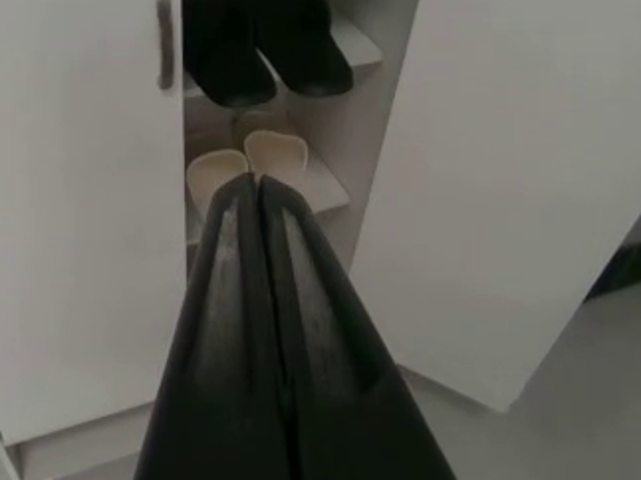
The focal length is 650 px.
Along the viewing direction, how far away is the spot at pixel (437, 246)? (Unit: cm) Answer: Roughly 73.7 centimetres
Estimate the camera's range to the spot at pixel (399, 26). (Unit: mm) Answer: Roughly 618 millimetres
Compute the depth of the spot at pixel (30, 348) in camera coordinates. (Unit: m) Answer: Roughly 0.611 metres
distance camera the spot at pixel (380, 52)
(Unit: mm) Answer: Roughly 661 millimetres
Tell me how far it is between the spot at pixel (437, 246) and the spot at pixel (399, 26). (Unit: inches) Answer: Roughly 9.5 inches
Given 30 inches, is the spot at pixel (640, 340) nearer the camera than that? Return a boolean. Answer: False
